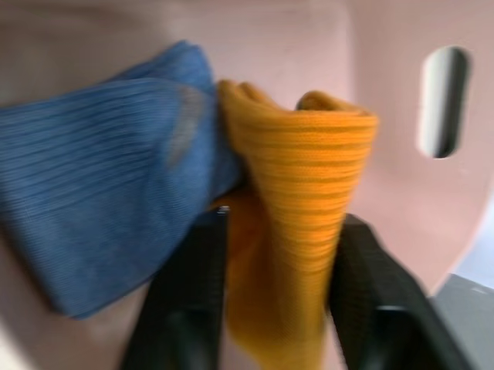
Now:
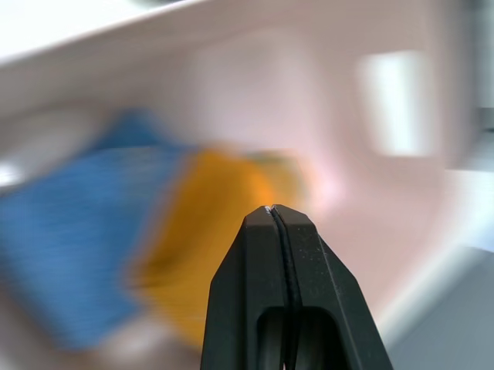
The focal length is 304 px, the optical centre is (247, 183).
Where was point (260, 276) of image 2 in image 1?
on the gripper
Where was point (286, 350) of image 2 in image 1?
on the gripper
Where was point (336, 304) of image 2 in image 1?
on the gripper
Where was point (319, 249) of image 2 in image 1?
on the gripper
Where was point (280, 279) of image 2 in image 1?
on the gripper
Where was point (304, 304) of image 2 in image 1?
on the gripper
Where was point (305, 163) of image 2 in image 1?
hidden
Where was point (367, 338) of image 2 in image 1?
on the gripper
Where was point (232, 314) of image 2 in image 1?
on the gripper
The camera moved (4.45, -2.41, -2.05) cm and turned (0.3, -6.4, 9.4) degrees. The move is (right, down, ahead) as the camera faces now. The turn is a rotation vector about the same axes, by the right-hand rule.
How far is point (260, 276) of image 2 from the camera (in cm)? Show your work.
Match in image 1: it moves with the camera, so can't triangulate
Depth ≈ 6.2 cm
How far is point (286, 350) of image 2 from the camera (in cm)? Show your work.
Match in image 1: it moves with the camera, so can't triangulate
Depth ≈ 6.2 cm
